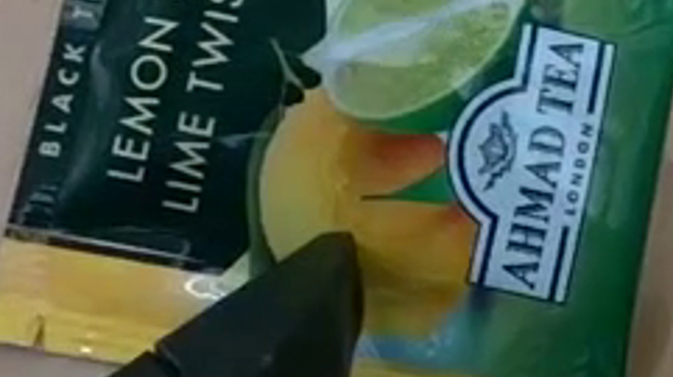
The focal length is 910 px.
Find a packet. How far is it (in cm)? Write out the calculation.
Pixel: (370, 48)
Opposite edges: (51, 62), (656, 172)
Span in the image = √((656 − 51)² + (172 − 62)²) = 615 px
Actual span ≈ 7.2 cm
Distance from the camera = focal length × actual span ÷ span in the image = 910 × 7.2 ÷ 615 = 10.7 cm
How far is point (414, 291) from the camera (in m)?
0.102
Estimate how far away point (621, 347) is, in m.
0.106
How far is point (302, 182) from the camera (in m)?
0.103
